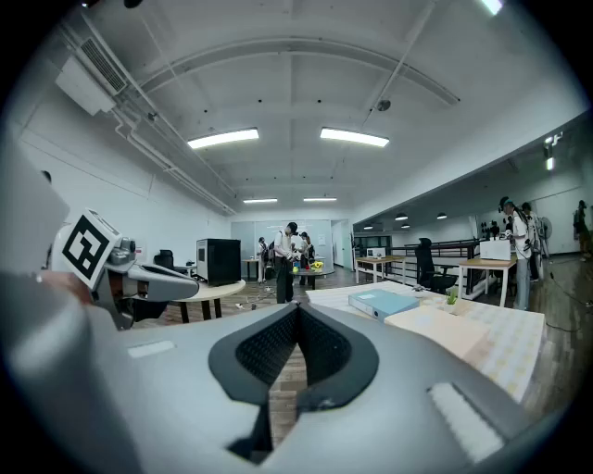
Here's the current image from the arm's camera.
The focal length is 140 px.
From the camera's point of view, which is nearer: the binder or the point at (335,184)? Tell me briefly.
Pretty sure it's the binder.
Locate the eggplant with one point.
I'd need a view that shows the eggplant, and this one doesn't.
